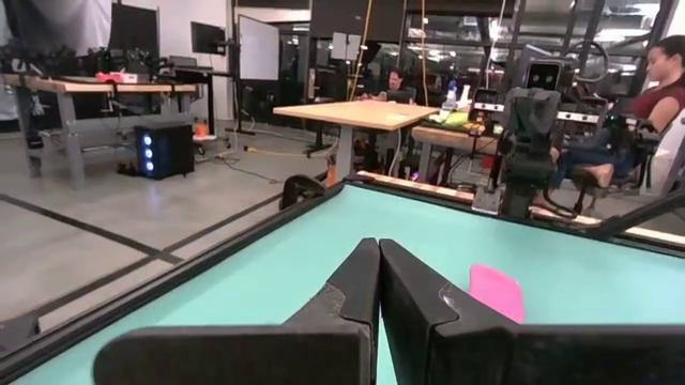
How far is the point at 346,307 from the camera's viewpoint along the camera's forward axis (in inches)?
2.53

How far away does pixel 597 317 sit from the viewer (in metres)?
0.431

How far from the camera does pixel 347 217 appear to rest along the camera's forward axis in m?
0.659

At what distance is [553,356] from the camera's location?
0.036m

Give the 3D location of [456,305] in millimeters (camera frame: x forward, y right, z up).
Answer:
(65, 21, -21)

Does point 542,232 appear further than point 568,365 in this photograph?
Yes

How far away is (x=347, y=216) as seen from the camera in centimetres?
66.4

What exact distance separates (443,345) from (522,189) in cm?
68.3

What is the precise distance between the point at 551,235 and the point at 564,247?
0.048m

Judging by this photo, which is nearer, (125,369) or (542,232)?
(125,369)

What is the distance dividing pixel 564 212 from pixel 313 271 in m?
0.518

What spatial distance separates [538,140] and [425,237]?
239 millimetres

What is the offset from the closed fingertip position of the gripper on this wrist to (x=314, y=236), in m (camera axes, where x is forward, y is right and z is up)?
(0.470, -0.063, -0.050)

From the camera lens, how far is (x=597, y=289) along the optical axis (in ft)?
1.600

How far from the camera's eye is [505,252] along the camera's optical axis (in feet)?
1.871

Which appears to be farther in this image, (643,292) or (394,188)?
(394,188)

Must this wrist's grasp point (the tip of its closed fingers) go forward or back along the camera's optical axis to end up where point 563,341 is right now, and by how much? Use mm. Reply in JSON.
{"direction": "back", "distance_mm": 74}

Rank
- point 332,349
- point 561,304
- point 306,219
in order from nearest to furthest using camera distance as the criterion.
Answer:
point 332,349 < point 561,304 < point 306,219

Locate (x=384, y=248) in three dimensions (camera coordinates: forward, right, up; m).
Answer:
(0.097, 0.011, -0.015)

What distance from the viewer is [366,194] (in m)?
0.788

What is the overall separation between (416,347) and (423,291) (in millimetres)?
11

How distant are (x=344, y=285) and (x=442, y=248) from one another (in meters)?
0.522

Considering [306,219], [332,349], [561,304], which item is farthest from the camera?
[306,219]

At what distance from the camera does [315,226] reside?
2.016ft

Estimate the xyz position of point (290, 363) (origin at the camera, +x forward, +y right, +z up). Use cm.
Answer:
(3.6, -0.6, -1.8)

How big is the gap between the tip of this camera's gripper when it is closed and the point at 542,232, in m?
0.668

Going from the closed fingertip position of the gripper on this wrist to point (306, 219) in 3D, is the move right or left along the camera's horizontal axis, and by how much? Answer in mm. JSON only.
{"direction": "left", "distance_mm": 81}
